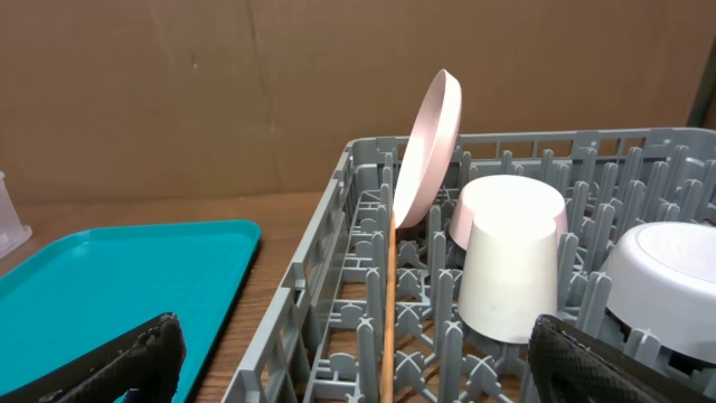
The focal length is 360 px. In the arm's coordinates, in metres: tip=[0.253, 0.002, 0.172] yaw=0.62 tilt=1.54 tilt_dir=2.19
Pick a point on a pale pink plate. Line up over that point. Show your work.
Pale pink plate: at (433, 158)
Where the gripper would land: below the image
Error right in the image ≈ 0.067 m
Error up in the image ≈ 0.245 m
Image right, in the arm's axes = (cos(yaw), sin(yaw)) = (cos(0.62), sin(0.62)) = (0.814, 0.581)
Image up, in the arm's axes = (-sin(yaw), cos(yaw)) = (-0.581, 0.814)
Move = error right · image right + error up · image up = 0.067 · (0.814, 0.581) + 0.245 · (-0.581, 0.814) = (-0.088, 0.238) m
Goal = tip + move = (0.253, 0.002) + (-0.088, 0.238) = (0.165, 0.240) m
Distance to move = √((-0.088)² + 0.238²) = 0.254 m
Lined up before the move (within 0.02 m)? 0.254 ≥ 0.02, so no
